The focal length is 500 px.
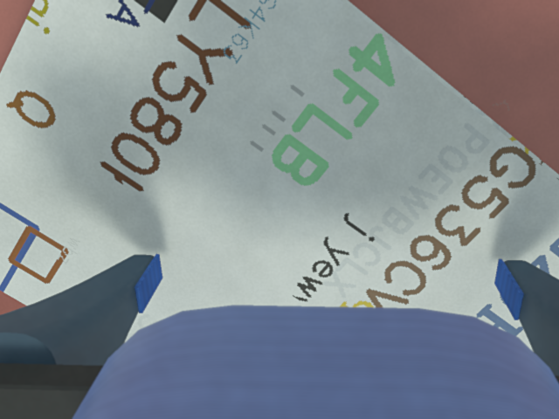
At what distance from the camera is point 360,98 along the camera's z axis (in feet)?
0.412

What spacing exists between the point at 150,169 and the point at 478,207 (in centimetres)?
9.0

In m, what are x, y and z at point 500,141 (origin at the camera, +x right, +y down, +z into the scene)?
(0.057, -0.017, 0.126)

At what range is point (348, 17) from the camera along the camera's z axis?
0.118 meters

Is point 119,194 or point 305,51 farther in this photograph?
point 119,194

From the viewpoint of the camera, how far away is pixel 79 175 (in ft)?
0.465

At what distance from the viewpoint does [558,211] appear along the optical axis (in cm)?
13.2

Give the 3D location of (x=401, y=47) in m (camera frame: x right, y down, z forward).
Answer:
(0.030, -0.040, 0.121)

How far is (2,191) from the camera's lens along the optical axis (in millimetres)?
146

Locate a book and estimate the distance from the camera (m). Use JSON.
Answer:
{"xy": [264, 170], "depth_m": 0.136}

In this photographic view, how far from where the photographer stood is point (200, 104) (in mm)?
130

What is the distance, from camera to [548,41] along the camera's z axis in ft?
0.429

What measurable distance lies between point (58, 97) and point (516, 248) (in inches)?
5.12

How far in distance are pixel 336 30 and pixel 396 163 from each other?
0.122ft

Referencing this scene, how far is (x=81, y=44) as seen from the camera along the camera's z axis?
128 millimetres

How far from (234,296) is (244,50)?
0.234 feet
